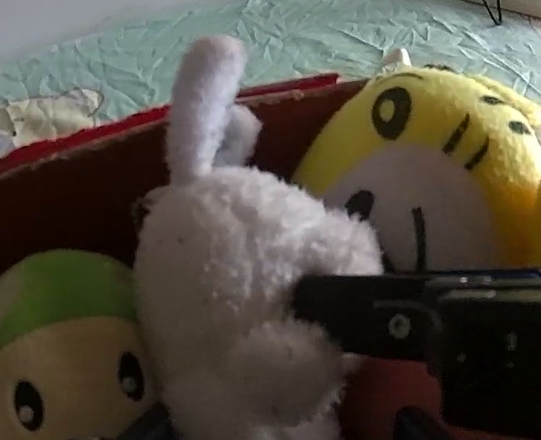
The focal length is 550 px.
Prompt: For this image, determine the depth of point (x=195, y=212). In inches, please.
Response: ~5 inches

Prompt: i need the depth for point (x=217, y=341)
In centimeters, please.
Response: ~13 centimeters

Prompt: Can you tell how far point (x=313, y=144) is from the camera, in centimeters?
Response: ~21 centimeters

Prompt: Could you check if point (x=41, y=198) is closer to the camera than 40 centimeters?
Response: Yep

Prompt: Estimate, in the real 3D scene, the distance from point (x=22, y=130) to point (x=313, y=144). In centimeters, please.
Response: ~31 centimeters

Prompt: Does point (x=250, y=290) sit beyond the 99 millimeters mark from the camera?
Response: Yep

